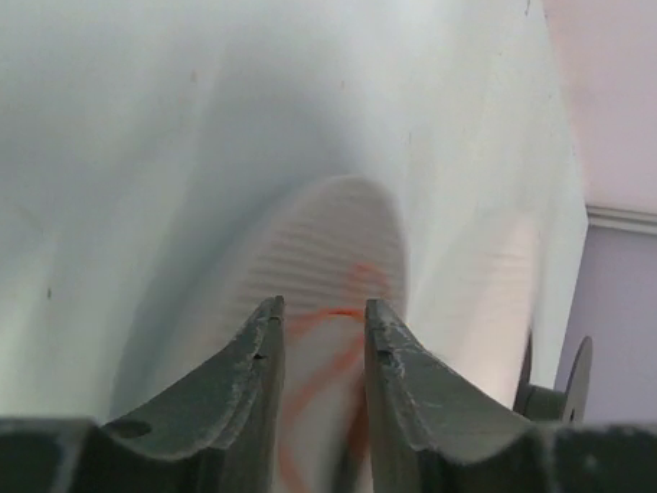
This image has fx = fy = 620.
What's the z-distance of the spot at (45,252) from the camera?
Answer:
Roughly 14.4 cm
What's the z-distance of the spot at (509,199) from the camera?
Answer:
Roughly 50.7 cm
What's the z-distance of the spot at (169,131) from the camera?
Answer:
Roughly 17.2 cm
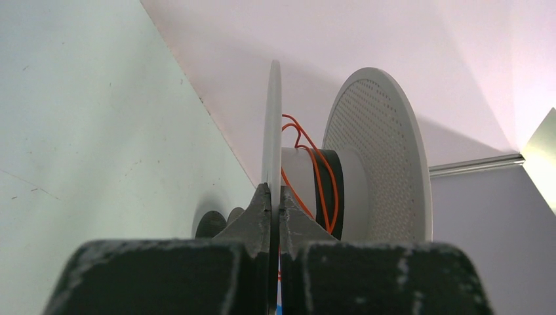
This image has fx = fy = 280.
What's the z-distance of the spot at (390,235) from the camera?
Answer:
Roughly 14.6 cm
What's the z-distance of the spot at (168,183) from the camera?
Answer:
Roughly 50.7 cm
What's the z-distance of the spot at (369,182) from the camera?
Answer:
Roughly 17.3 cm
